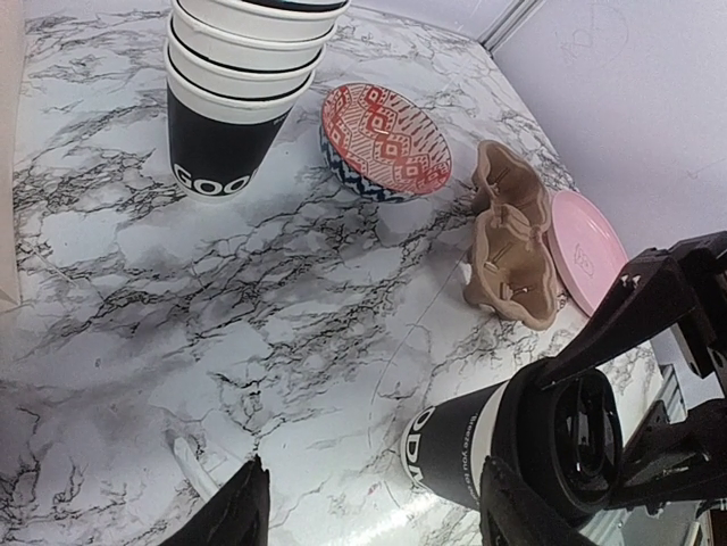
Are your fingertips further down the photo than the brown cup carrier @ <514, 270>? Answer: Yep.
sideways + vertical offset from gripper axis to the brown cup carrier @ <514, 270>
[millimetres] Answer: Right by 142 millimetres, down by 56 millimetres.
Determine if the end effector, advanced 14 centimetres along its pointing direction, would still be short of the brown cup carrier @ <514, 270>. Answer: Yep.
